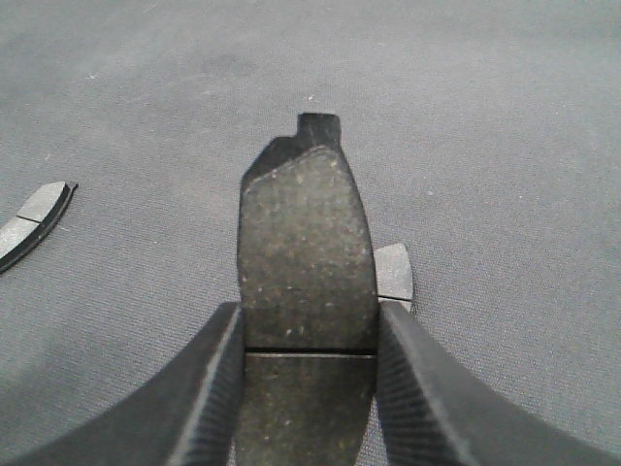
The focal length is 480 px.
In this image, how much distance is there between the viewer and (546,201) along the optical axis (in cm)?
39.6

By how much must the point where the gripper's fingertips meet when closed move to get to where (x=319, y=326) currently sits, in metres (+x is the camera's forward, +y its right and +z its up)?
(-0.006, 0.002, 0.004)

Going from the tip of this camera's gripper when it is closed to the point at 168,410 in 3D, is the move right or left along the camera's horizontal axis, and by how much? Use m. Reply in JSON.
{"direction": "left", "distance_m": 0.021}

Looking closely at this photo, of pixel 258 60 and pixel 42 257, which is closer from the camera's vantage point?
pixel 42 257

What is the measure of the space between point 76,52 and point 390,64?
412 millimetres

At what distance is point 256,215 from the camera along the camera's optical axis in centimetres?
11.2

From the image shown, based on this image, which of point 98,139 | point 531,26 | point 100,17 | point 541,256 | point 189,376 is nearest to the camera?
point 189,376

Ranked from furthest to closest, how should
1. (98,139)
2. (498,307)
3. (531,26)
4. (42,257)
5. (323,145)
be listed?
(531,26), (98,139), (42,257), (498,307), (323,145)

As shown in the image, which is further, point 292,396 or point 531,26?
point 531,26

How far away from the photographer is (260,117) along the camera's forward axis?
50.8 cm

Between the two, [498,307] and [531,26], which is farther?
[531,26]

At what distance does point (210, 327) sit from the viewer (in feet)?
0.334

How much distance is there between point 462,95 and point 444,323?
0.856 feet

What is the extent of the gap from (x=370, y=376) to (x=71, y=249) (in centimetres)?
37.7

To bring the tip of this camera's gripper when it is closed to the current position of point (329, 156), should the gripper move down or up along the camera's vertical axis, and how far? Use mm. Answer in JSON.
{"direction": "up", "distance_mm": 44}

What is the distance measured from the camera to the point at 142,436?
64mm

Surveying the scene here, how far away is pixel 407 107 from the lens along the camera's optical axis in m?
0.493

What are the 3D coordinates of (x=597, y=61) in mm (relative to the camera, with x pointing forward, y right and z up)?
(509, 299, 163)

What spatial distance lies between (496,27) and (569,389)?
42.9 centimetres

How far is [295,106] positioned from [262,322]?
0.424 meters

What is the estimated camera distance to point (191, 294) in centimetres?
37.7

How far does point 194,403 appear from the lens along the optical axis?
0.074 meters

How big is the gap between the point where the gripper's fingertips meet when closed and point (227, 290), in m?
0.264

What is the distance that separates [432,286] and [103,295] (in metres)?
0.258

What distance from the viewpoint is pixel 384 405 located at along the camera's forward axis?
110 millimetres

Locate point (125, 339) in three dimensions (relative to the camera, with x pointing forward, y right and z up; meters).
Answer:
(0.360, -0.139, -0.091)

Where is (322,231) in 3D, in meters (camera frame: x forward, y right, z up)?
(0.112, 0.003, -0.003)
